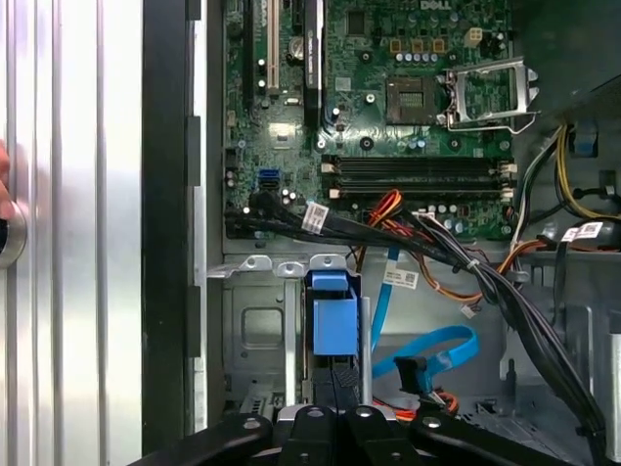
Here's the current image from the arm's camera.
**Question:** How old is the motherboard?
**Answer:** The photo can't show its age.

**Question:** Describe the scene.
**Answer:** An open desktop computer case shows a green Dell motherboard with black memory slots and an open processor socket. Bundles of black, orange and yellow wires and blue cables run across the case, near a blue plastic piece in a metal bay. A ribbed metallic surface is on the left, with part of a hand at its edge, and a black gripper reaches in from the bottom.

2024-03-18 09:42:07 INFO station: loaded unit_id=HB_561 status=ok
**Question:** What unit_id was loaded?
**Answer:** HB_561

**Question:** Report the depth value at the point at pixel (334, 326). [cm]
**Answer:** 18.4

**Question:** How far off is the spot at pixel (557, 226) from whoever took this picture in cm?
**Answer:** 33.6

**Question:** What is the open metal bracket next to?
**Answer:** The empty processor socket on the green board.

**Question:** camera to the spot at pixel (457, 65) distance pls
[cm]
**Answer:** 33.2

